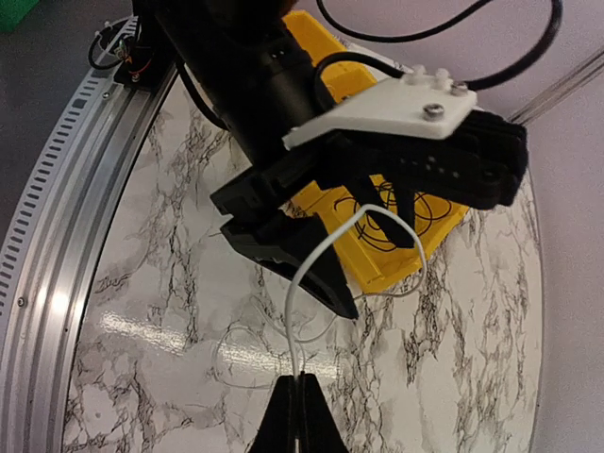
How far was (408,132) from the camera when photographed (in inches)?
3.83

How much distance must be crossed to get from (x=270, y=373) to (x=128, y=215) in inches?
8.95

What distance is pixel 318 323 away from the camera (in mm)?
351

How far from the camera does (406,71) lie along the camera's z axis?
21.75 inches

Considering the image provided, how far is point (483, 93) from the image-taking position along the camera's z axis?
635 mm

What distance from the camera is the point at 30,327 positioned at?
0.253 m

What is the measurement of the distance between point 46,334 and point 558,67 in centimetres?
98.2

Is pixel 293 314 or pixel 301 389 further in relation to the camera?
pixel 293 314

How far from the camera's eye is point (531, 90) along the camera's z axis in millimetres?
577

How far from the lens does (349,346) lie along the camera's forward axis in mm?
352

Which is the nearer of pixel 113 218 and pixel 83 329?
pixel 83 329

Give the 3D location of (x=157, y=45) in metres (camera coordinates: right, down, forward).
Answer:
(-0.189, -0.246, 0.376)

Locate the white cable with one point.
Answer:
(320, 251)

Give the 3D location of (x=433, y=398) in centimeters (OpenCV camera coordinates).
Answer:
(18.4, 23.0, 36.0)

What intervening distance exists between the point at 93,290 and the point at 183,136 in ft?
0.681

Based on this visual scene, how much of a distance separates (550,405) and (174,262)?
2.179 ft

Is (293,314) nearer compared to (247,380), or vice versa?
(247,380)

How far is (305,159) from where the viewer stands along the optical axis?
136mm
